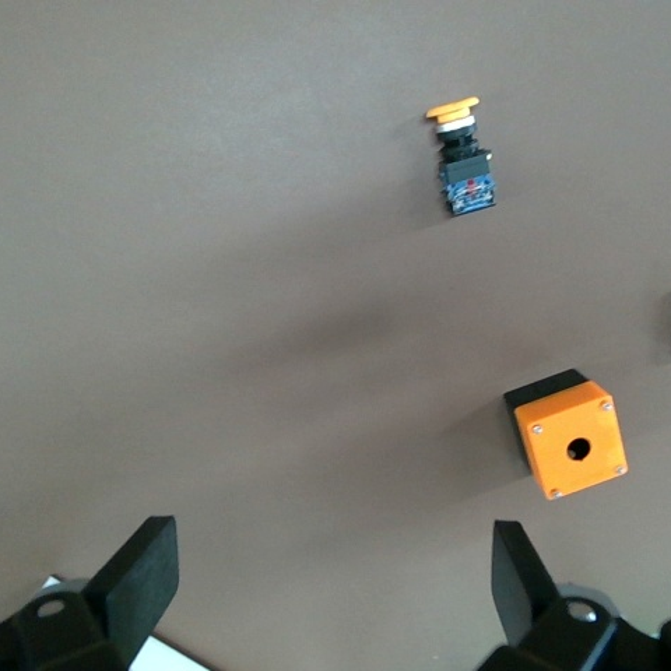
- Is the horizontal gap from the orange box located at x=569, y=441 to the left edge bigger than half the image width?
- Yes
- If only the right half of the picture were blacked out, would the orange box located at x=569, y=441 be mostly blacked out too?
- Yes
